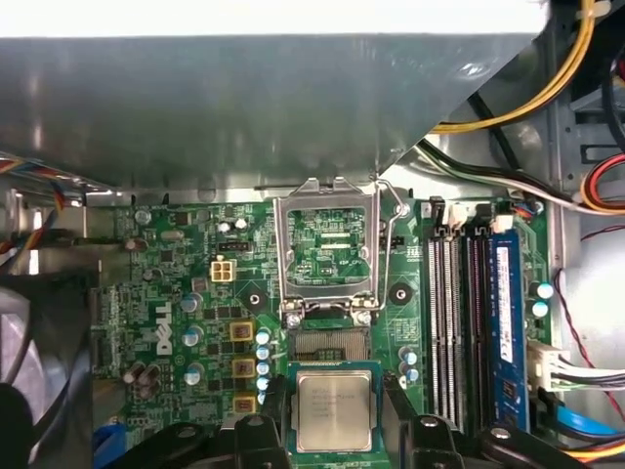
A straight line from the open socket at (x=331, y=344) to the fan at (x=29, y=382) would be 4.9 inches long.
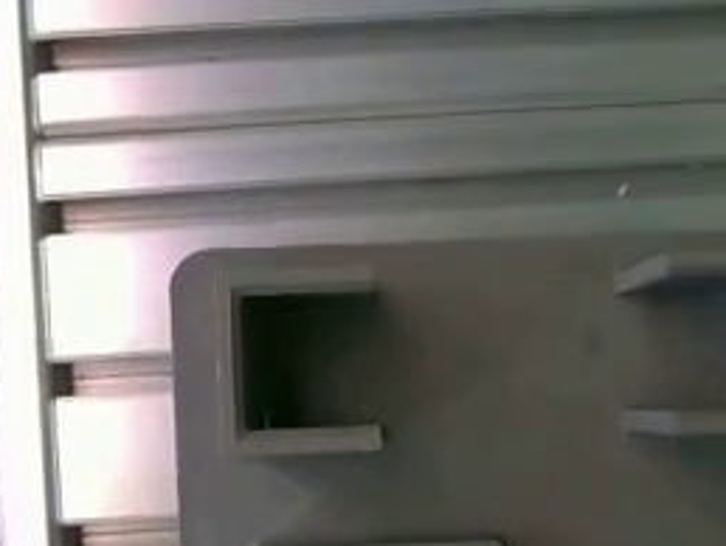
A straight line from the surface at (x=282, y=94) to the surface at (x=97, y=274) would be 2.5 inches long.
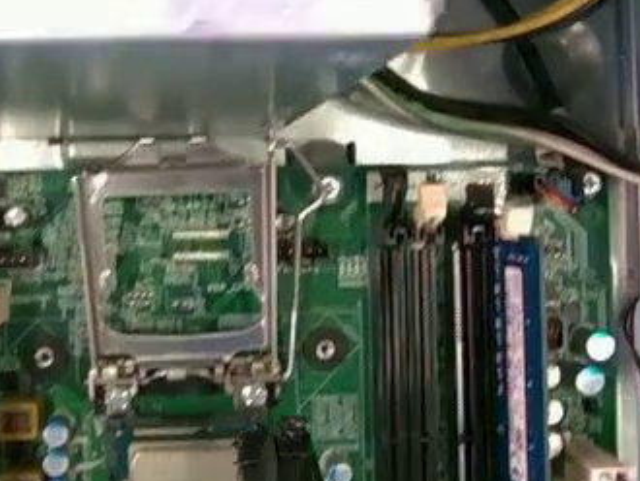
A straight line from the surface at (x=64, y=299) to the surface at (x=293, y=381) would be 2.6 inches long.
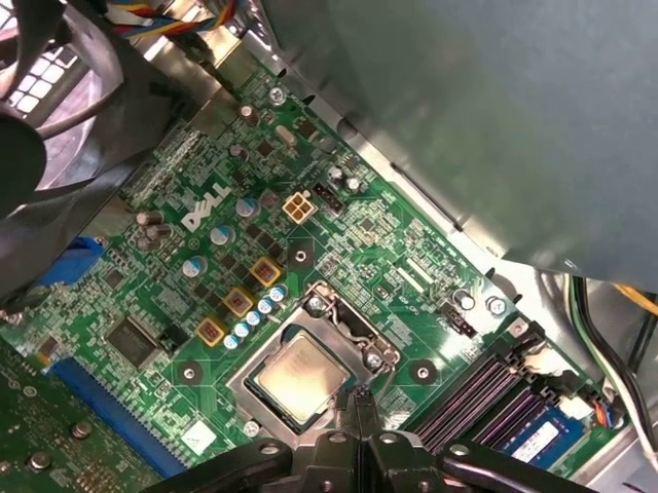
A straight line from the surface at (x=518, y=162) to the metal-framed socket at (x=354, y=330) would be 4.4 inches long.
